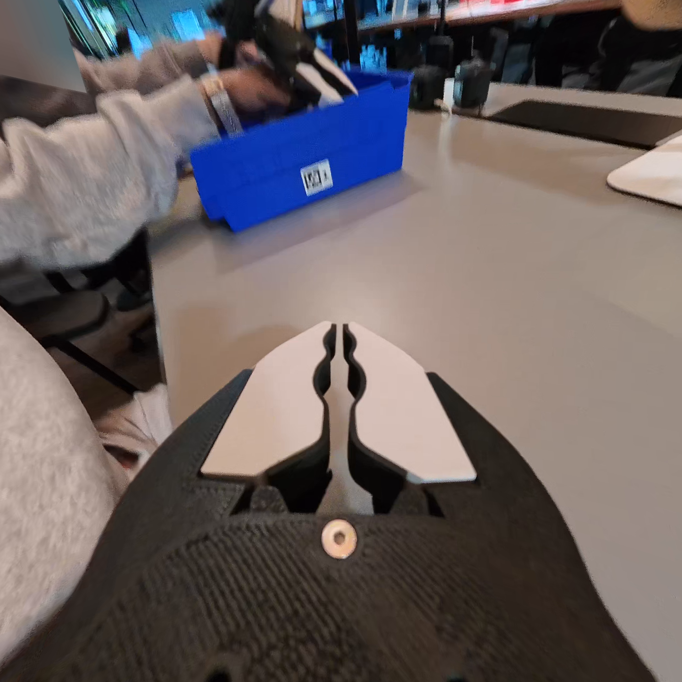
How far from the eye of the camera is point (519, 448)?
6.41 inches

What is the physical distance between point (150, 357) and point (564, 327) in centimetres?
149.9

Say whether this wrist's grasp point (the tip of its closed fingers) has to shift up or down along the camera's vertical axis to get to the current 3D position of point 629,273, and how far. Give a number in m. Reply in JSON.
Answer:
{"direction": "up", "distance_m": 0.047}

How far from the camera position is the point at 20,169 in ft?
0.913

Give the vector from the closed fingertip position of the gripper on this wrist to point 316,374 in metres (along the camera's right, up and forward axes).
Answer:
(-0.008, -0.018, -0.050)

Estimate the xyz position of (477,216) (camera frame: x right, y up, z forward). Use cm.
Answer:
(15.0, 13.6, 31.4)

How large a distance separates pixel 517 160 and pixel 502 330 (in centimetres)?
30.6

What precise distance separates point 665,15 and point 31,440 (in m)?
0.562

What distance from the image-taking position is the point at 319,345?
0.360 ft

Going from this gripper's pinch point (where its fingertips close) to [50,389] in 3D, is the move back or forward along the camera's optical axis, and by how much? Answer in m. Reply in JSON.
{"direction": "forward", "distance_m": 0.077}

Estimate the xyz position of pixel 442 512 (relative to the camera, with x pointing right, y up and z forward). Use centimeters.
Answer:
(2.1, -3.5, 5.9)

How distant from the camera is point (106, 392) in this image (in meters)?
1.201

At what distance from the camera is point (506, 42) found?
479mm

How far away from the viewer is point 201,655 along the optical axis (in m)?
0.038

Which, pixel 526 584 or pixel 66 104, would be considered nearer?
pixel 526 584

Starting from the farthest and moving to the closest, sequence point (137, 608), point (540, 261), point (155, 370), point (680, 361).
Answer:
1. point (155, 370)
2. point (540, 261)
3. point (680, 361)
4. point (137, 608)

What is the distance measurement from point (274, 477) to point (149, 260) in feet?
1.432

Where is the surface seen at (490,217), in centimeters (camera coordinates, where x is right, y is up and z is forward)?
(16.2, 13.4, 31.0)

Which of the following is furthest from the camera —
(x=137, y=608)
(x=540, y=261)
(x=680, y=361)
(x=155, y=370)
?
(x=155, y=370)

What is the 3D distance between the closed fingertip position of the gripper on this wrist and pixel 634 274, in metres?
0.250

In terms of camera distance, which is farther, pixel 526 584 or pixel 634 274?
pixel 634 274

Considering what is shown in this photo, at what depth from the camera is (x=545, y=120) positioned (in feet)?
1.454

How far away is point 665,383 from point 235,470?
241 mm

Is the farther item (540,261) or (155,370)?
(155,370)

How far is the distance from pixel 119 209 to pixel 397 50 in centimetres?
327.9

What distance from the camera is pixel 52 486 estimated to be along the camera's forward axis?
188 millimetres

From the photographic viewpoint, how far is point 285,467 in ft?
0.217
